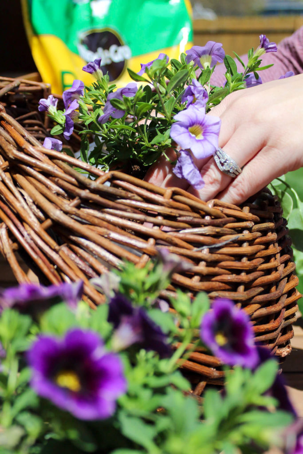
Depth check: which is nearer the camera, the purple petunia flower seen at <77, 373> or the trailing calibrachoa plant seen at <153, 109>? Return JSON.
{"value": "purple petunia flower"}
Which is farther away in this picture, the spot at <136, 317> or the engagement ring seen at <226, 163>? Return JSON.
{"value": "engagement ring seen at <226, 163>"}
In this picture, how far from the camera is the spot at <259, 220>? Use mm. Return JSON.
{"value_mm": 318}
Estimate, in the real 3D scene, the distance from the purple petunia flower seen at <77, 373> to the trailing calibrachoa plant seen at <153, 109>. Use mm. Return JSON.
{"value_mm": 215}
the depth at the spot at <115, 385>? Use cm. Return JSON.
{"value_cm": 19.3}
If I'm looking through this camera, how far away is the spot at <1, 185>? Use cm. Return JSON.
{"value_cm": 31.4}
